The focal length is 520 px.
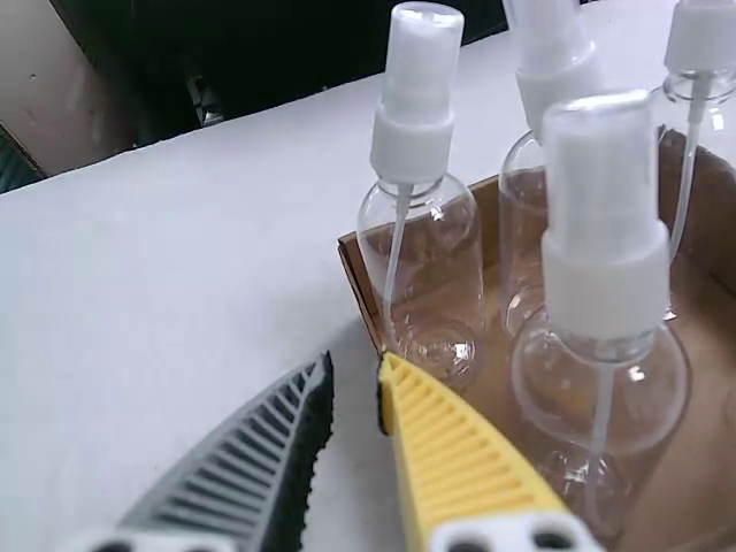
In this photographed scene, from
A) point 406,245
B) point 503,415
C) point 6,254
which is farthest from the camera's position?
point 6,254

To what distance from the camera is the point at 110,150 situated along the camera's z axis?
1068 millimetres

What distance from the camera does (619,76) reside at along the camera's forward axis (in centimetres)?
33.6

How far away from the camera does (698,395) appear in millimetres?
202

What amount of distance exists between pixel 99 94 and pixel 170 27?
731 mm

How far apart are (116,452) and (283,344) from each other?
8.7 centimetres

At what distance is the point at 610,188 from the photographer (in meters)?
0.087

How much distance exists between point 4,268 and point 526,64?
0.350 meters

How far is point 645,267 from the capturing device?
0.303 feet

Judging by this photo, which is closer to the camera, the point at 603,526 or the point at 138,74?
the point at 603,526

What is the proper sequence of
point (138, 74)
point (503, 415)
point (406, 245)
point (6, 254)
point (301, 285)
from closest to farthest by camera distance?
point (406, 245) < point (503, 415) < point (301, 285) < point (6, 254) < point (138, 74)

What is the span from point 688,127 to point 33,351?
32.4cm

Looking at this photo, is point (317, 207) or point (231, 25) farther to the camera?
point (231, 25)

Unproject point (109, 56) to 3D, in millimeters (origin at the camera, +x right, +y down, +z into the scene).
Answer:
(-606, -513, 1211)

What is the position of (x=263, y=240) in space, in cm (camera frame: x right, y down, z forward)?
(-6.3, -2.2, 30.6)

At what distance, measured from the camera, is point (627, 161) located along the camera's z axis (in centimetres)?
8.5

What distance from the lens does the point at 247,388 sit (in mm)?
242

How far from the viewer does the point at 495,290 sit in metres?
0.253

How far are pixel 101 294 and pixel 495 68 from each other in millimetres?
300

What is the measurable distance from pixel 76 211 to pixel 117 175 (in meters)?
0.039

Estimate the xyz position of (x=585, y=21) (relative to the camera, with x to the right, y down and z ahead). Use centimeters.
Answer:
(15.9, -19.0, 38.6)

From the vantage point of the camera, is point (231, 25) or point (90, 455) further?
point (231, 25)

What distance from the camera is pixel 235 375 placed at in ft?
0.815
